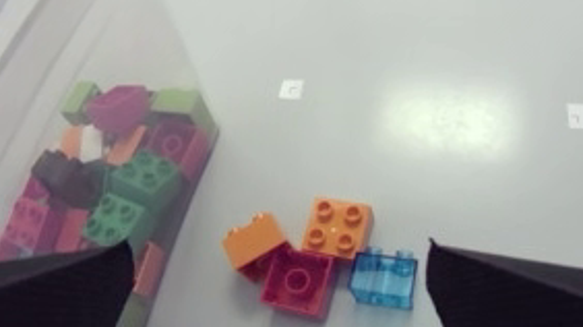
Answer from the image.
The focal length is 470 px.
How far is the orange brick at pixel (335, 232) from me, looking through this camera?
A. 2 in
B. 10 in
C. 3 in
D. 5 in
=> B
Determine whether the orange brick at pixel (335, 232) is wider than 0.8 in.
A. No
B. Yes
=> B
